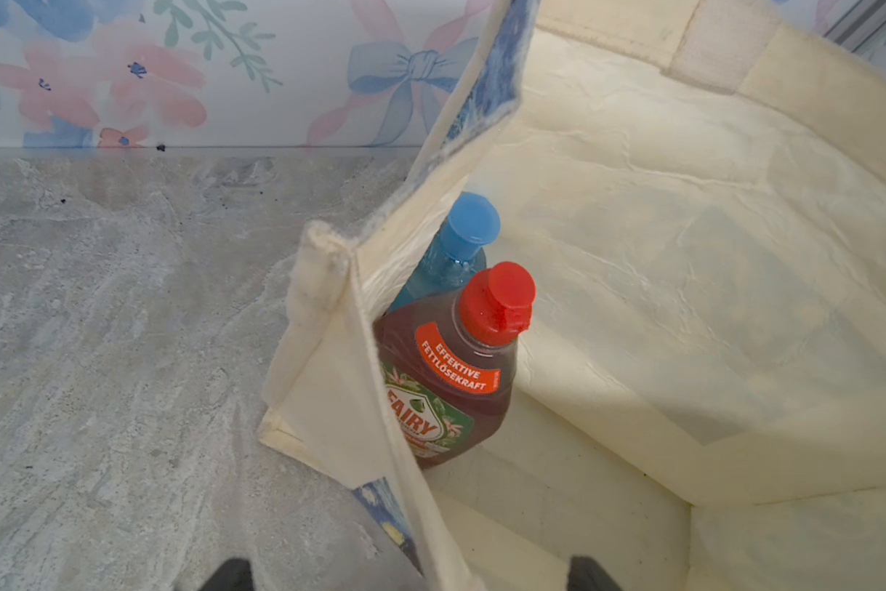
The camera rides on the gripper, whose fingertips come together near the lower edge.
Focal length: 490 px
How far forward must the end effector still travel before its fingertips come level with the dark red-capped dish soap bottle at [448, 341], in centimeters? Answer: 12.9 centimeters in the pointing direction.
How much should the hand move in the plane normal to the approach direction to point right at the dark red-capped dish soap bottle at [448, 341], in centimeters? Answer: Shift 1.7 centimeters to the right and 2.9 centimeters down.
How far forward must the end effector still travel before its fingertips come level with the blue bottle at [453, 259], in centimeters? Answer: 19.0 centimeters in the pointing direction.
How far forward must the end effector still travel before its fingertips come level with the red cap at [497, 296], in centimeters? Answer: 11.5 centimeters in the pointing direction.
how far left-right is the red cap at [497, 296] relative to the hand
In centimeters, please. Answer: It's 3.5 centimeters to the right.
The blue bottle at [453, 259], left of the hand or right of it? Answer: Right for the blue bottle at [453, 259].
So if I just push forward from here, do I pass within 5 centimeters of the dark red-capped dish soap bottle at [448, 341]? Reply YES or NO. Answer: YES
